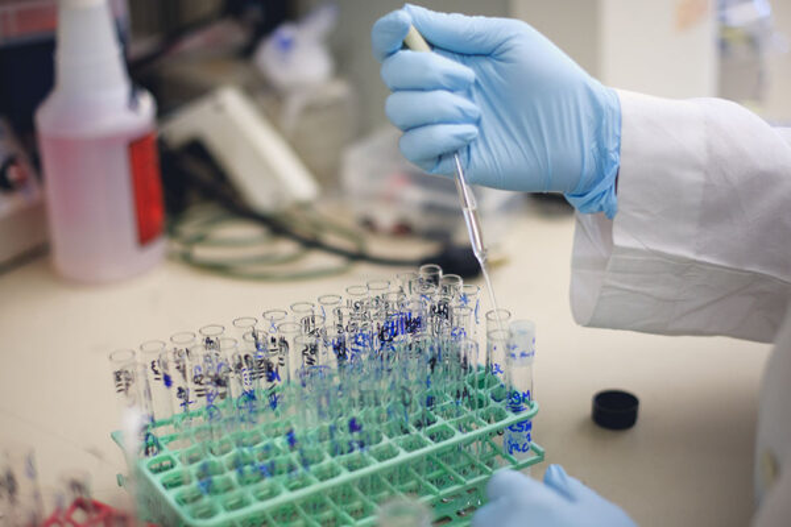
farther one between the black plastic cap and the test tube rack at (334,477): The black plastic cap
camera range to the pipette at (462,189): 30.3 inches
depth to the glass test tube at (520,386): 28.4 inches
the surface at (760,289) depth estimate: 30.9 inches
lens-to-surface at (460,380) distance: 28.3 inches
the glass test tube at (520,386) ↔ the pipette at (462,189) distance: 4.9 inches
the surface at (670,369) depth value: 33.2 inches
